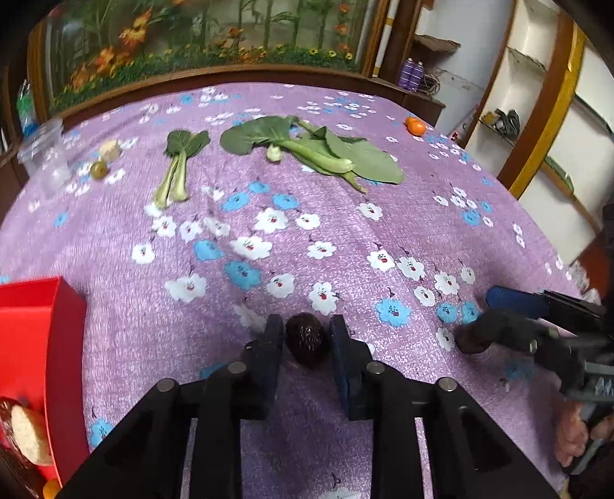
Looking at the bok choy leaves at <308, 148> and the smaller bok choy stalk at <176, 168>, the camera sits closer to the smaller bok choy stalk.
Subtracting the depth of the spot at pixel <211, 288> from that of the tangerine at <416, 126> gives 25.5 centimeters.
From the viewpoint of this photo, the purple floral tablecloth at <346, 216> is 19.4 centimeters away.
The spot at pixel <296, 215> appears at a camera distance of 18.4 centimeters.
